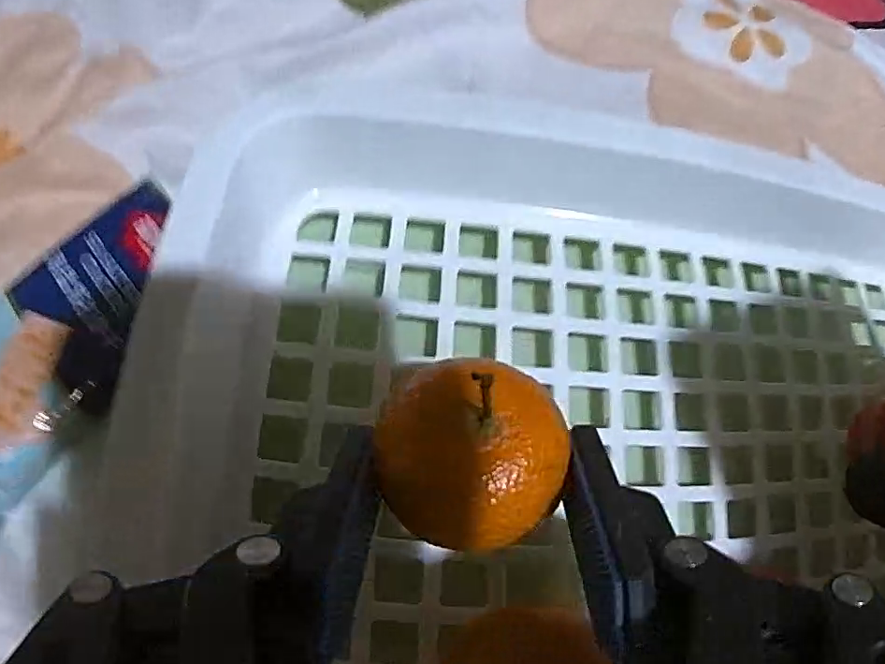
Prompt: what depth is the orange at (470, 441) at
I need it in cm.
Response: 10.0 centimeters

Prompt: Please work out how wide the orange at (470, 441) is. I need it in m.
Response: 0.037 meters

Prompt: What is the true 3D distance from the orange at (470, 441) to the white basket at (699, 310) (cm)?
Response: 10.1 centimeters

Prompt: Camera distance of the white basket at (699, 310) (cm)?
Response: 16.8 centimeters

